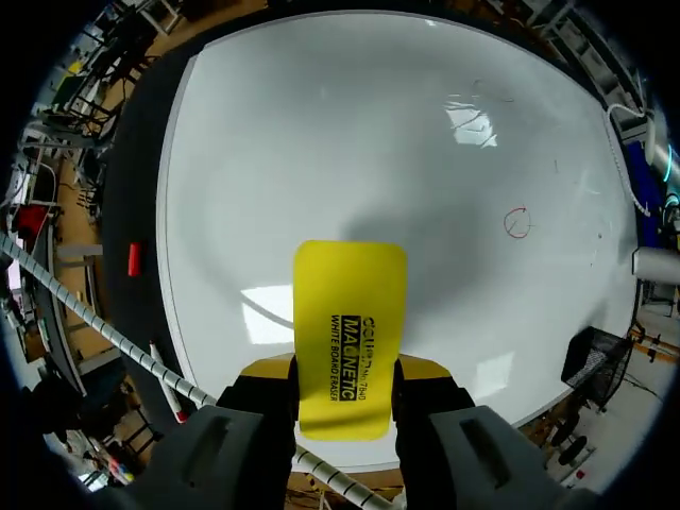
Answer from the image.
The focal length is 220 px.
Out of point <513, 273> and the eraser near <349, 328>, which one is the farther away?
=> Point <513, 273>.
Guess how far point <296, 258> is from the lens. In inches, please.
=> 3 in.
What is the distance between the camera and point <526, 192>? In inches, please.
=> 6 in.
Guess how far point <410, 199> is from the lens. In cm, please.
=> 16 cm.
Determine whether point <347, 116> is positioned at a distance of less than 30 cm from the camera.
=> Yes.
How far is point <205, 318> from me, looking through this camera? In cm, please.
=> 17 cm.
